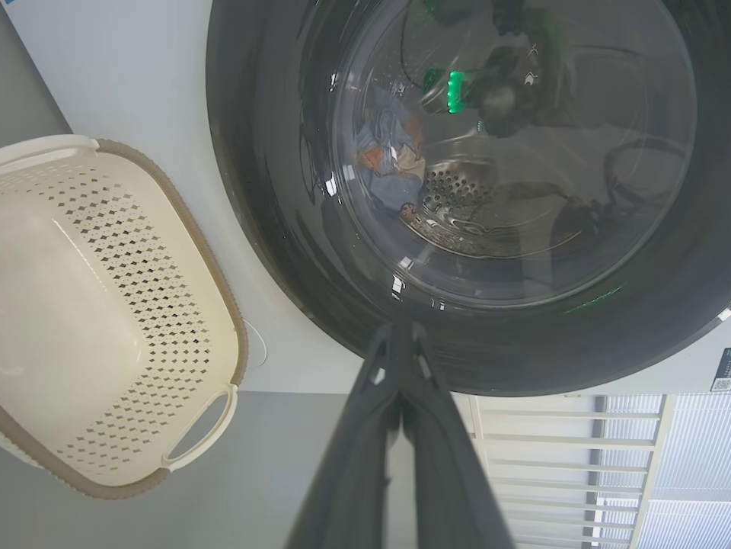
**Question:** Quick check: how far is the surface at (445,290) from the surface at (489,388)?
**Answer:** approximately 10.9 centimeters

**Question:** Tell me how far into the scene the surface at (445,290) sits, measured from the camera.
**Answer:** approximately 37.2 centimeters

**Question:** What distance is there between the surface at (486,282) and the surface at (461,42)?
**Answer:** approximately 21.3 centimeters

